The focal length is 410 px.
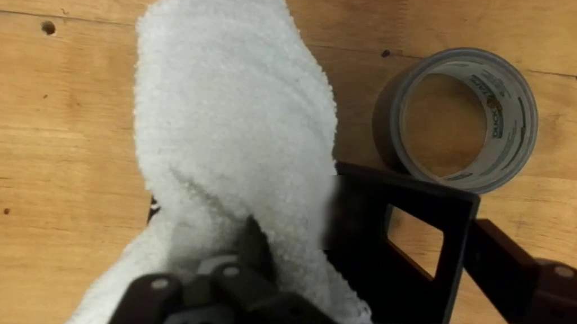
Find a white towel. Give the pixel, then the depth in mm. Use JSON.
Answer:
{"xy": [234, 91], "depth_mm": 150}

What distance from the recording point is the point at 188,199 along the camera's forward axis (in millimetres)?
143

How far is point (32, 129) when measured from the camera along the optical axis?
29.5 centimetres

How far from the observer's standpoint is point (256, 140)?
0.486 feet

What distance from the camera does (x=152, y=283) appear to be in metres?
0.11

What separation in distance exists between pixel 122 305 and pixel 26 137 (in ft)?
0.81

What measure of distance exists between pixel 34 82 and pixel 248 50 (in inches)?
8.43

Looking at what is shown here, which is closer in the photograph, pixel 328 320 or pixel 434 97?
pixel 328 320

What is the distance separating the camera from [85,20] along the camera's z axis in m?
0.29

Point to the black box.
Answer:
(412,198)

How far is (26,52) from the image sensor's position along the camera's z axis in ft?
0.96

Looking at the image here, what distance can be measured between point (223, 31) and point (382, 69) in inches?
6.75

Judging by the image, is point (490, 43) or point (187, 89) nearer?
point (187, 89)

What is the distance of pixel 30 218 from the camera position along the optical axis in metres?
0.30

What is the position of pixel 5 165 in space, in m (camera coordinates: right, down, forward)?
(-0.202, 0.003, 0.296)

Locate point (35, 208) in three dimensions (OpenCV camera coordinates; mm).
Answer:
(-182, 34, 298)

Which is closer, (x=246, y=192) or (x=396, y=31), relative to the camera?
(x=246, y=192)

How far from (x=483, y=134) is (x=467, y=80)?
0.138 ft

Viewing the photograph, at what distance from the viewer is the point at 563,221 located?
0.31m
